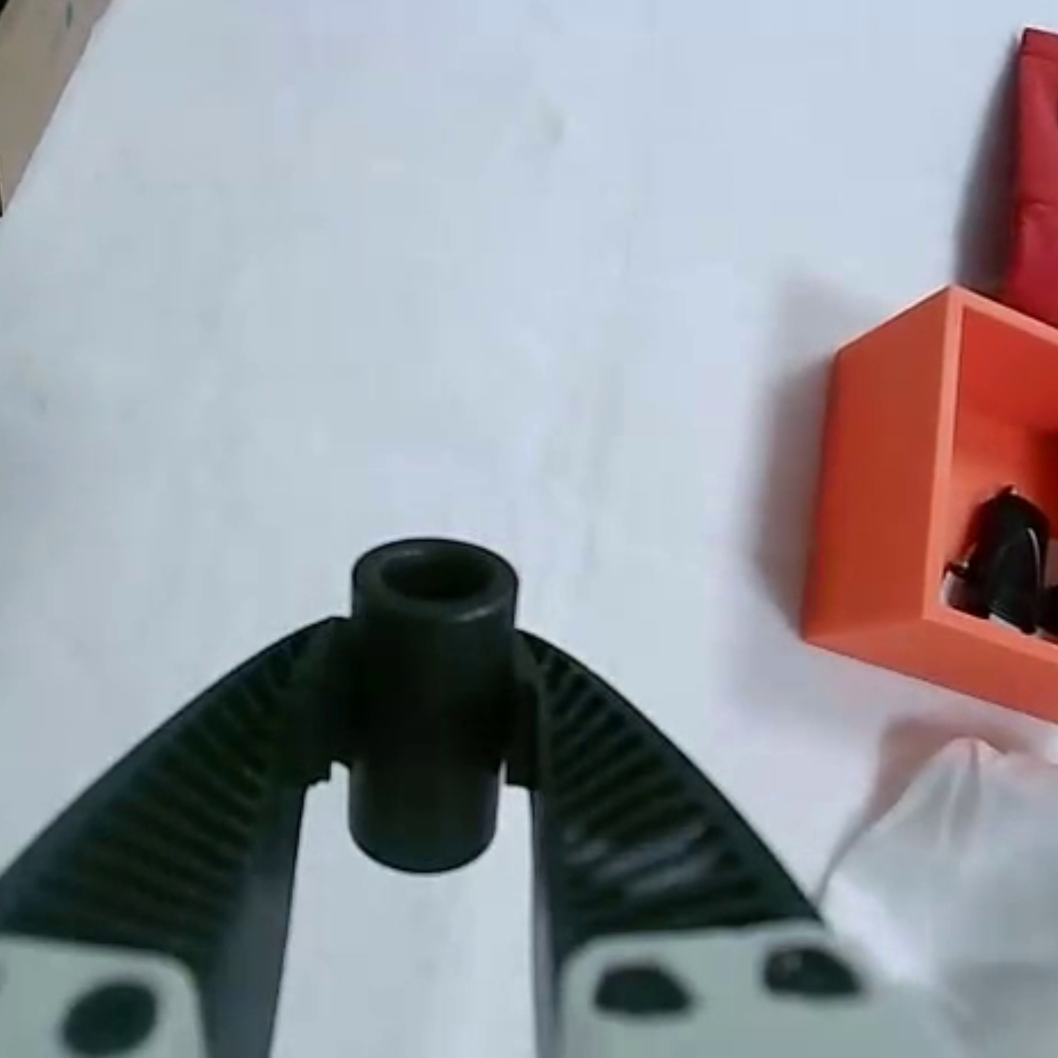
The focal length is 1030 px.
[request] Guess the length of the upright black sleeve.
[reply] 4.2cm
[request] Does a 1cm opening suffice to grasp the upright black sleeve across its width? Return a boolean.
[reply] false
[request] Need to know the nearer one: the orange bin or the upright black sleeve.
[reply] the upright black sleeve
